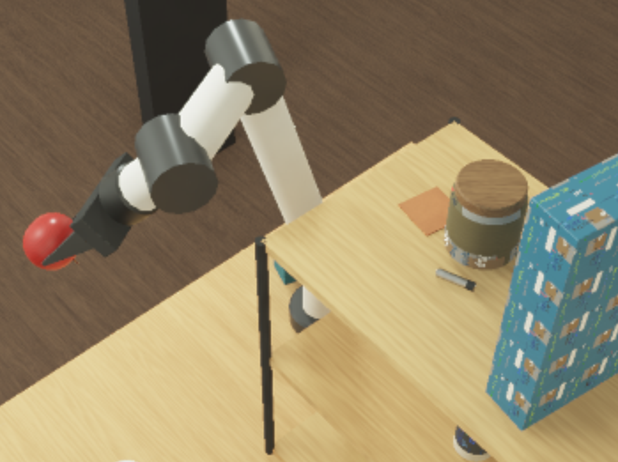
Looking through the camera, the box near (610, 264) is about 0.88 m away.
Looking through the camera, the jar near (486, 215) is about 1.10 m away.
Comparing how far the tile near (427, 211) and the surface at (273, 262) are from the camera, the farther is the surface at (273, 262).
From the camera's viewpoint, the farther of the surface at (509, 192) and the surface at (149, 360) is the surface at (149, 360).
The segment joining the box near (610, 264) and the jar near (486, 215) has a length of 0.23 m.
